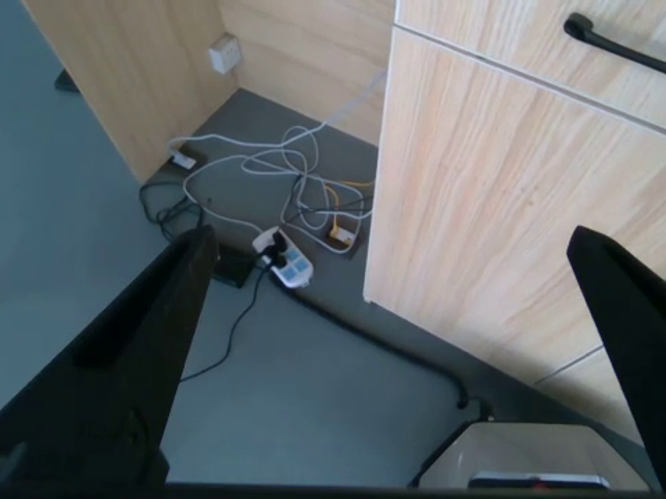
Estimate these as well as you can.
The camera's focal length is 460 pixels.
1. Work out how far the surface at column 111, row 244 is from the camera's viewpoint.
It's roughly 1149 millimeters from the lens.
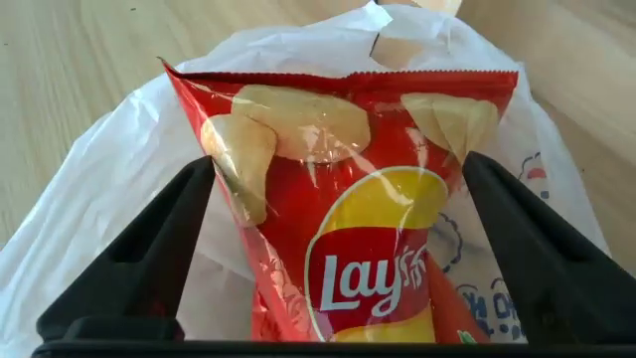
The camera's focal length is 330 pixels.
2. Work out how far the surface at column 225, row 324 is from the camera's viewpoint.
It's roughly 197 millimeters from the lens.
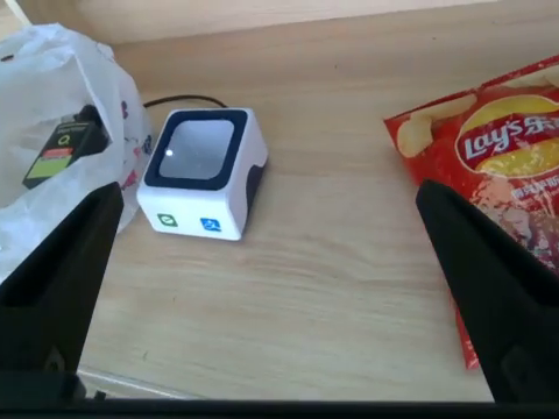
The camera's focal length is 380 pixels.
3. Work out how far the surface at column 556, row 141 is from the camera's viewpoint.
It's roughly 270 millimeters from the lens.
